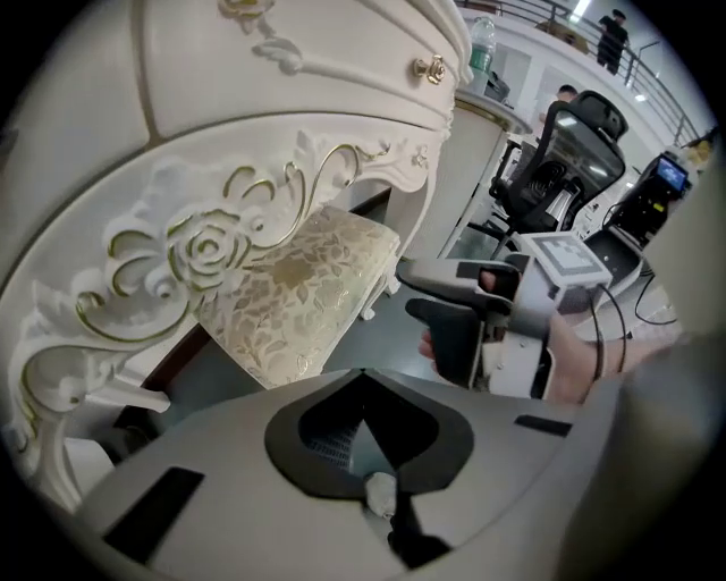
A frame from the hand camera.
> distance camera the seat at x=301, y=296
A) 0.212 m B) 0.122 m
A)
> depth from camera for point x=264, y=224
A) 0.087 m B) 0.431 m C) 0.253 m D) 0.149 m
A)
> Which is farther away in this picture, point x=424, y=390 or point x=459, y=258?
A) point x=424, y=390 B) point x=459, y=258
B)
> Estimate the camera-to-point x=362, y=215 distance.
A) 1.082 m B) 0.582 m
A)
